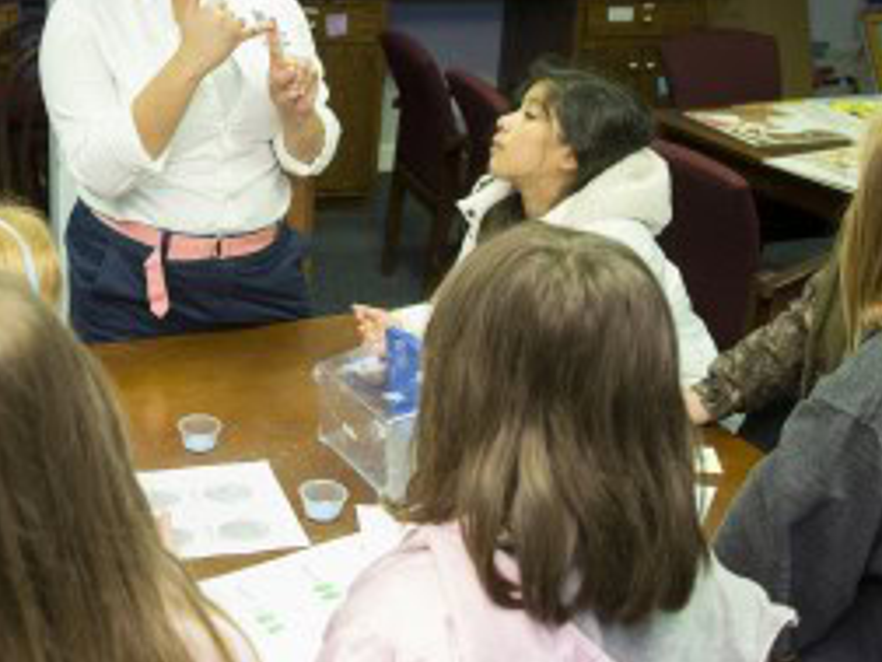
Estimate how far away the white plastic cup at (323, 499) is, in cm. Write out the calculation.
Edges: (298, 495), (349, 495)
Actual span ≈ 6.5 cm
Apparent span = 349 - 298 = 51 px
Focal length ≈ 1290 px
Distance = focal length · actual span / apparent span = 1290 · 6.5 / 51 = 164.4 cm
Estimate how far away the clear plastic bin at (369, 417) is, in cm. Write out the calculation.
Edges: (319, 361), (402, 500)
Actual span ≈ 22.2 cm
Apparent span = √((402 - 319)² + (500 - 361)²) = 162 px
Distance = focal length · actual span / apparent span = 1290 · 22.2 / 162 = 176.8 cm
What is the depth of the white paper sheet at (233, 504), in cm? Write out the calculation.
Edges: (137, 475), (308, 544)
Actual span ≈ 23.1 cm
Apparent span = √((308 - 137)² + (544 - 475)²) = 184 px
Distance = focal length · actual span / apparent span = 1290 · 23.1 / 184 = 162.0 cm
